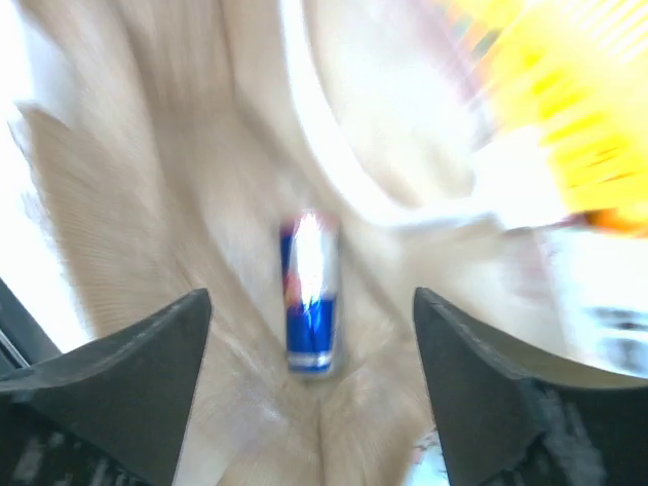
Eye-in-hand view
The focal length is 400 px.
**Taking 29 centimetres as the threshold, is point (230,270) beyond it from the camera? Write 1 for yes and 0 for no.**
1

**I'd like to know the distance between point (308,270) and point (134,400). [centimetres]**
~28.2 centimetres

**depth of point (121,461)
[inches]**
~3.3 inches

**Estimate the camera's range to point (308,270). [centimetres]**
~37.1 centimetres

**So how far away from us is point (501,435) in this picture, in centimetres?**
~7.5 centimetres

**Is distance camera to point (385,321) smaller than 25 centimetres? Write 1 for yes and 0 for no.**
0

